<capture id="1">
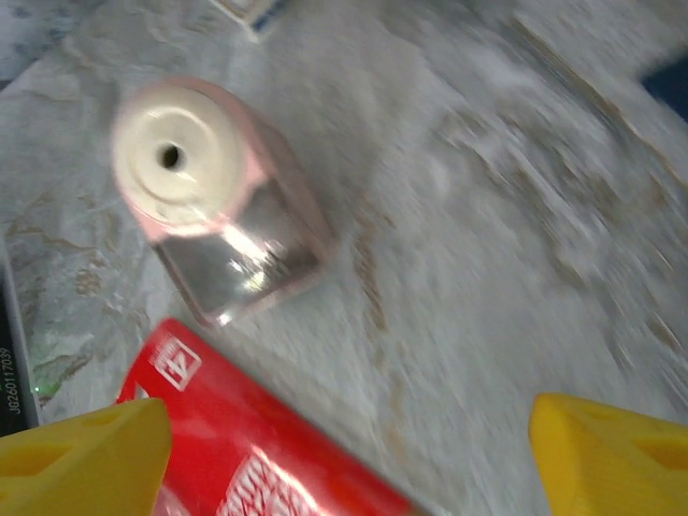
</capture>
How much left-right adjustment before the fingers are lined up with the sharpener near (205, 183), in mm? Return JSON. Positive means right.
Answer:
{"right_mm": -50}
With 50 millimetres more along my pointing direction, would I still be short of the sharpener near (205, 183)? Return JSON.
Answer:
{"result": true}
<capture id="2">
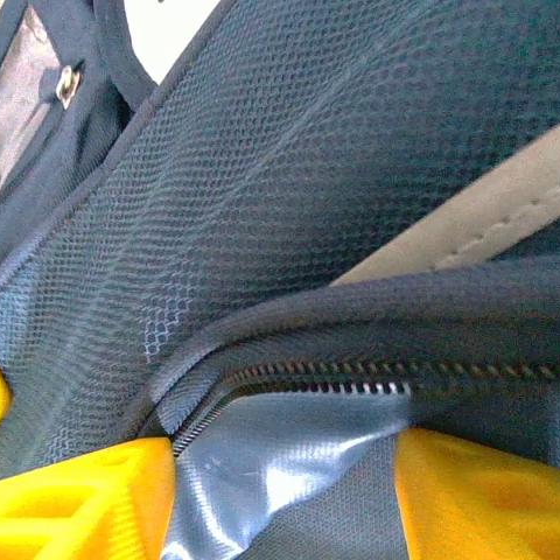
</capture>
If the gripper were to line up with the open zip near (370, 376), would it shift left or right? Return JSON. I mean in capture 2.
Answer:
{"result": "right"}
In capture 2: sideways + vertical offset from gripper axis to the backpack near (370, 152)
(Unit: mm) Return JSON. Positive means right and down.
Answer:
{"right_mm": 14, "down_mm": -59}
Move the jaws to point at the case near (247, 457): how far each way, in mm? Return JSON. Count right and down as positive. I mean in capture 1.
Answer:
{"right_mm": -43, "down_mm": 81}
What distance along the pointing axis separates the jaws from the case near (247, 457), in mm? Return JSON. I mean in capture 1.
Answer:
{"result_mm": 53}
